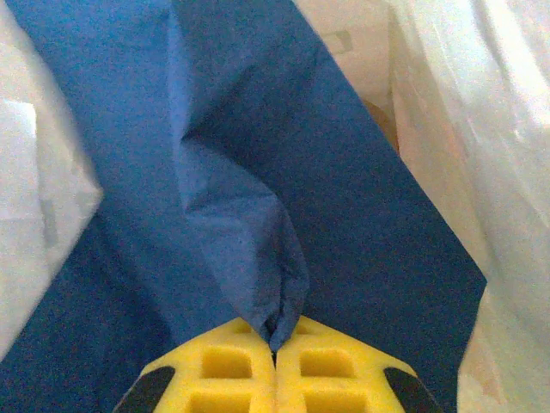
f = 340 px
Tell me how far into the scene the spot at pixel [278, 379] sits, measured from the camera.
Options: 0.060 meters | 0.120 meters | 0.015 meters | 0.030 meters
0.060 meters

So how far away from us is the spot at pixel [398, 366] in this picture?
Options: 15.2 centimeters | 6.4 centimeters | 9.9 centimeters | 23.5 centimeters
6.4 centimeters

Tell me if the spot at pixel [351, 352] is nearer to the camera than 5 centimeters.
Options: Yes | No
No

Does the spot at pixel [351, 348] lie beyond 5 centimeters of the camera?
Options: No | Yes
Yes

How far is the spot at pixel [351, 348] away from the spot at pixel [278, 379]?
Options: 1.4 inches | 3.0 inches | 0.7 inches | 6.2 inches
0.7 inches

